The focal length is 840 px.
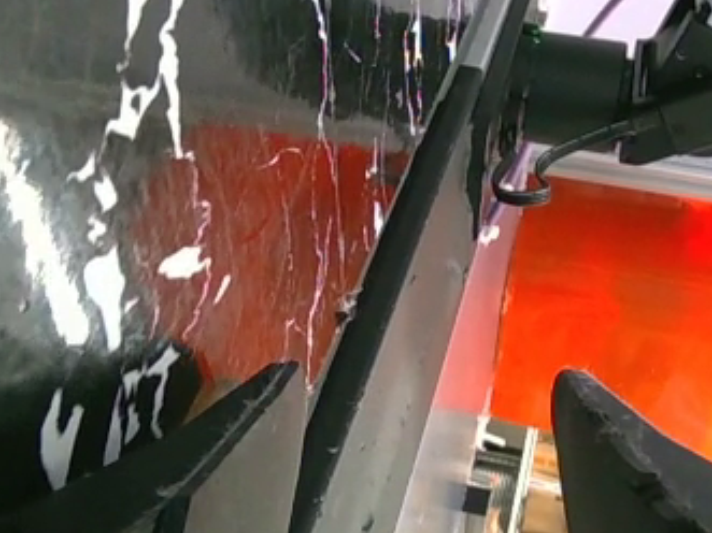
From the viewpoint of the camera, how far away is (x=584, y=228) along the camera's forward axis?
0.900 metres

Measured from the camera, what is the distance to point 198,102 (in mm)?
121

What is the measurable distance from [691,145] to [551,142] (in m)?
0.078

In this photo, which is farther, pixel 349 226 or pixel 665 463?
pixel 349 226

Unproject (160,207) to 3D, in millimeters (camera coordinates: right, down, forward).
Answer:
(-26, -8, 116)

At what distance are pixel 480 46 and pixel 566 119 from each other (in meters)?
0.104

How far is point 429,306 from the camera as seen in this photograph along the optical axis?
1.118 ft

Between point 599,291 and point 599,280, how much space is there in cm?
1.1

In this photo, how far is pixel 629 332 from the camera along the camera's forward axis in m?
0.846

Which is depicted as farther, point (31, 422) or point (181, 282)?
point (181, 282)

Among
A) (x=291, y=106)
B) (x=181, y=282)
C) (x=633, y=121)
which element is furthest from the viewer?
(x=633, y=121)

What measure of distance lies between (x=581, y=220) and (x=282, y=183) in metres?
0.797

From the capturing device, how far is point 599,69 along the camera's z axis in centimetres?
44.1

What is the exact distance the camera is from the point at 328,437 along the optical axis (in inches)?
9.27

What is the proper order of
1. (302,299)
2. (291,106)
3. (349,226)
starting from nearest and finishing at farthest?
1. (291,106)
2. (302,299)
3. (349,226)

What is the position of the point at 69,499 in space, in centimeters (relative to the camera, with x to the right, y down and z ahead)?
(-2.8, 2.3, 8.6)

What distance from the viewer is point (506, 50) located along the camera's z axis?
0.394 m

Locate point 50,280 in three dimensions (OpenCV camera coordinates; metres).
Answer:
(-0.033, 0.002, 0.094)

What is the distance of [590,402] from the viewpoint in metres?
0.116

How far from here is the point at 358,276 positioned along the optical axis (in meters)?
0.239

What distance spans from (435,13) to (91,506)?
0.765 feet

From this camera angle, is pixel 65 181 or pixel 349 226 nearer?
pixel 65 181

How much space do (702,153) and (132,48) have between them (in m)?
0.398
